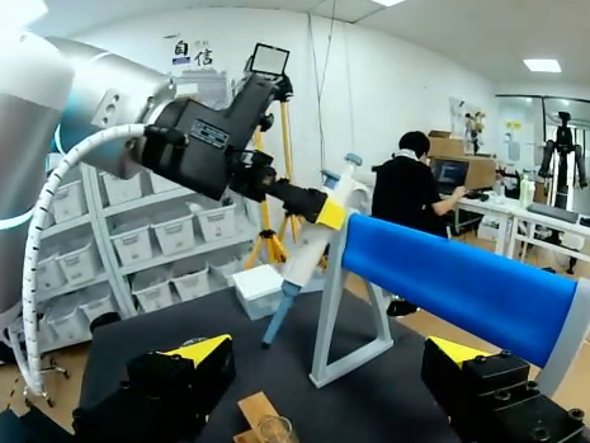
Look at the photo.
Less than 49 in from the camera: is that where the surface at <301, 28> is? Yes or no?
No
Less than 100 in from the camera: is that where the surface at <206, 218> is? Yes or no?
Yes
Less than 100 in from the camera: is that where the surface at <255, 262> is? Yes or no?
Yes
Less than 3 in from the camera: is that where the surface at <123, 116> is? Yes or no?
No
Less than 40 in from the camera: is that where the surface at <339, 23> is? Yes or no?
No
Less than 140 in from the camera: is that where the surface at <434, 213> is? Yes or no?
Yes
